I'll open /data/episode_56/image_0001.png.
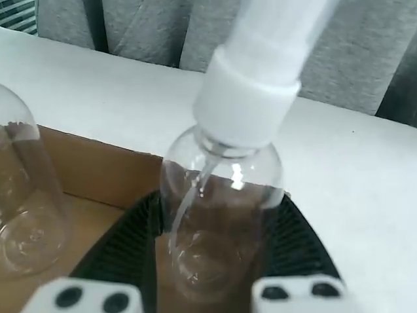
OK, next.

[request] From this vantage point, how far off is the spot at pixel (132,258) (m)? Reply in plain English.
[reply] Somewhere near 0.090 m.
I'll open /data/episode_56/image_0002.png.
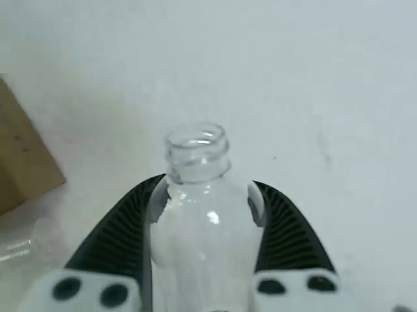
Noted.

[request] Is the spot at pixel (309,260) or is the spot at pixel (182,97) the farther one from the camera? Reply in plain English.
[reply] Farther: the spot at pixel (182,97)
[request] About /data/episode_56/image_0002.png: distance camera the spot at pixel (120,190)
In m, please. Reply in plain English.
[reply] It's about 0.267 m away.
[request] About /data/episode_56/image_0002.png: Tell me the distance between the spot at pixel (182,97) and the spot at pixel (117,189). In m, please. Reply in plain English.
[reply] Estimated: 0.103 m.
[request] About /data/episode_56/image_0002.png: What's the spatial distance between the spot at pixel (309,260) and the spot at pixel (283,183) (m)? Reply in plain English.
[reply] Close to 0.175 m.
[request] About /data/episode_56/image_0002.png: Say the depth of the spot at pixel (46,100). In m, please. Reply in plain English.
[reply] Its depth is about 0.262 m.
